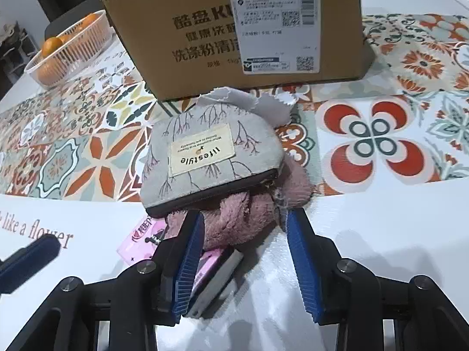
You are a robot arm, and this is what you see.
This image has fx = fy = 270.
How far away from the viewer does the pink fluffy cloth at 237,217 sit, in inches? 5.7 in
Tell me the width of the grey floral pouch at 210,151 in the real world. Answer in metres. 0.097 m
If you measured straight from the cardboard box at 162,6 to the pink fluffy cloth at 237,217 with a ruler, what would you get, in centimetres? 18.9 cm
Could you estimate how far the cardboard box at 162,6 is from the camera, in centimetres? 20.8 cm
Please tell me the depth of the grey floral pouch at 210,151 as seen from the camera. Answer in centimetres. 17.5 cm
